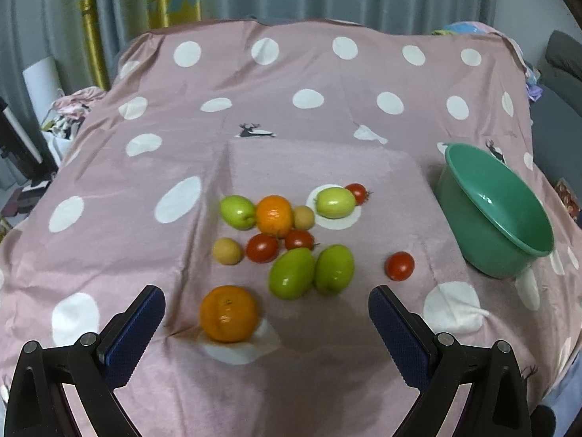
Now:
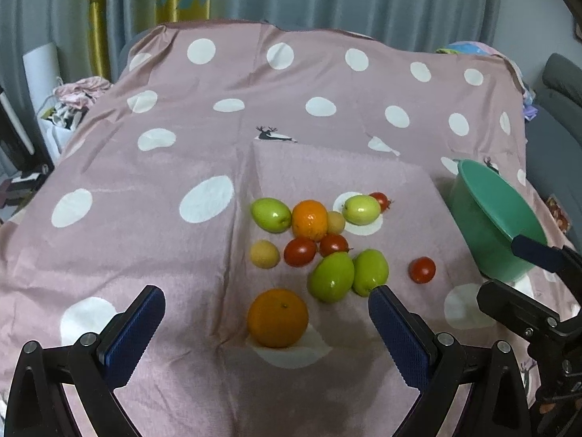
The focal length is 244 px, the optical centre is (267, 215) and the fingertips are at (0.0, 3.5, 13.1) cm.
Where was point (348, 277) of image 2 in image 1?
[307, 274]
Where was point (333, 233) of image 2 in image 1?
[298, 228]
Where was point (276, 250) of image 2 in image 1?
[239, 247]
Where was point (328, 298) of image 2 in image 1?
[285, 295]
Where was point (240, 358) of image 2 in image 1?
[191, 350]
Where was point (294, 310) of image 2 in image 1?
[240, 306]
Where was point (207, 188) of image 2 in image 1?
[180, 189]
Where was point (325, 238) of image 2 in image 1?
[289, 234]
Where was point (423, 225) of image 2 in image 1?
[404, 216]
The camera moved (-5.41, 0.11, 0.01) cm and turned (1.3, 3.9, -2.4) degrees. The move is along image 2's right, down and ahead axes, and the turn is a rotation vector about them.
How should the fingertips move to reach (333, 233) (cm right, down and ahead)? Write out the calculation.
Same point in image 1: (298, 228)
Lens distortion: small
Without the rotation = (298, 228) rotated by (-1.3, -3.9, 2.4) degrees = (281, 234)
Disparity in x = 281 − 333 = -52 px
Pixels from centre = 281 − 267 = 14 px
Depth = (focal length × move right − pixels from centre × move ahead) ÷ disparity = (244 × (-5.41) − 14 × 0.01) ÷ (-52) = (-1320.04 − 0.14) ÷ (-52) = -1320.18 ÷ (-52) = 25.4 cm
Right of the camera ≈ 7.1 cm
Down from the camera ≈ 1.9 cm
From the fingertips = (right, down, depth) − fingertips = (7.1, 1.9, 25.4) − (0.0, 3.5, 13.1) = (7.1, -1.6, 12.3) cm
Would the fingertips close on that exact spot? no
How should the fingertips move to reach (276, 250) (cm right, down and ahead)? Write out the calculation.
Same point in image 1: (239, 247)
Lens distortion: small
Without the rotation = (239, 247) rotated by (-1.3, -3.9, 2.4) degrees = (220, 251)
Disparity in x = 220 − 276 = -56 px
Pixels from centre = 220 − 267 = -47 px
Depth = (focal length × move right − pixels from centre × move ahead) ÷ disparity = (244 × (-5.41) − (-47) × 0.01) ÷ (-56) = (-1320.04 − (-0.47)) ÷ (-56) = -1319.57 ÷ (-56) = 23.6 cm
Right of the camera = (x − centre x) × depth ÷ focal length = (276 − 267) × 23.6 ÷ 244 = 0.9 cm
Down from the camera = (y − centre y) × depth ÷ focal length = (250 − 215) × 23.6 ÷ 244 = 3.4 cm
From the fingertips = (right, down, depth) − fingertips = (0.9, 3.4, 23.6) − (0.0, 3.5, 13.1) = (0.9, -0.1, 10.5) cm
Would the fingertips close on that exact spot? no
